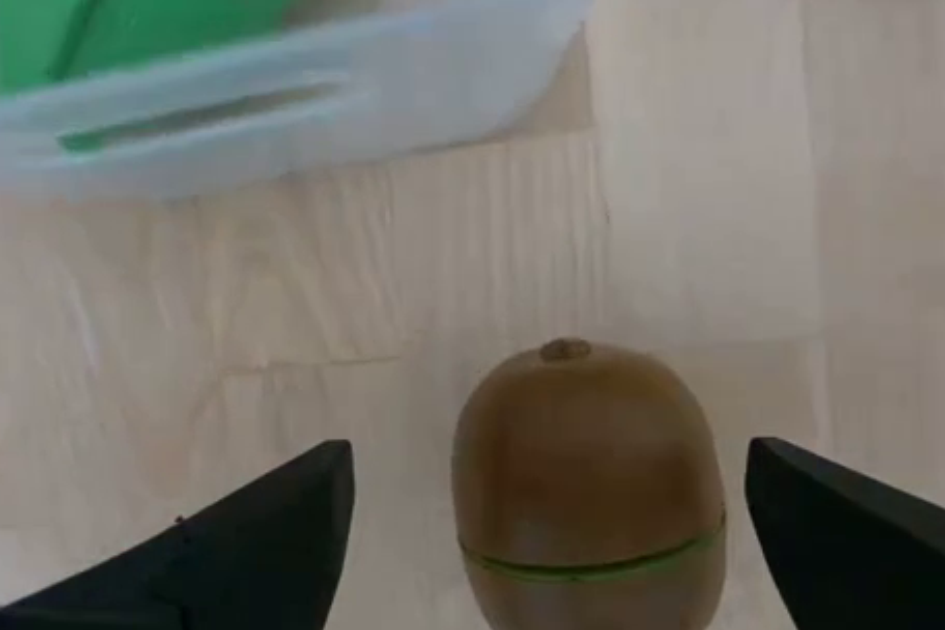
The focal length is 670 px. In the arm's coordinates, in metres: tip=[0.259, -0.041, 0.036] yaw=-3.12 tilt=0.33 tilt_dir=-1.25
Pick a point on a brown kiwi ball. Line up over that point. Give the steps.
Brown kiwi ball: at (589, 508)
Spot straight below the gripper: (549, 462)
Error right in the picture ~ 0.007 m
Error up in the picture ~ -0.007 m
Picture right, in the arm's axes = (cos(yaw), sin(yaw)) = (cos(-3.12), sin(-3.12)) = (-1.000, -0.022)
Picture up, in the arm's axes = (-sin(yaw), cos(yaw)) = (0.022, -1.000)
Move = error right * picture right + error up * picture up = 0.007 * (-1.000, -0.022) + (-0.007) * (0.022, -1.000) = (-0.007, 0.007) m
New position = tip + move = (0.259, -0.041) + (-0.007, 0.007) = (0.252, -0.034) m
Distance to move = sqrt((-0.007)**2 + 0.007**2) = 0.010 m
Lined up before the move (within 0.02 m)? 0.010 < 0.02, so yes
